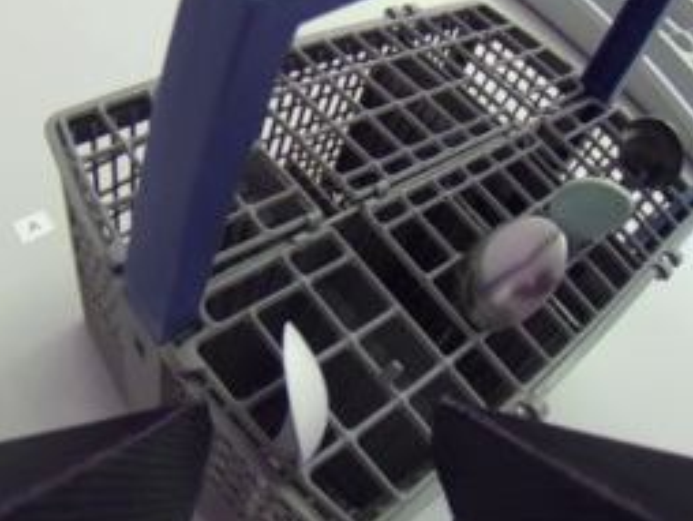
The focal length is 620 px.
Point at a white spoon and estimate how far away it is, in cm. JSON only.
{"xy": [301, 391], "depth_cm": 12.6}
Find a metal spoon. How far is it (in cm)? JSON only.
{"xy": [519, 268], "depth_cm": 15.4}
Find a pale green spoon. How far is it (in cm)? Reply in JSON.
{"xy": [593, 214], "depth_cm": 18.5}
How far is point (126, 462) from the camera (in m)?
0.073
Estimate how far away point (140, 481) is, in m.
0.079
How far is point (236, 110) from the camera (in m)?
0.095
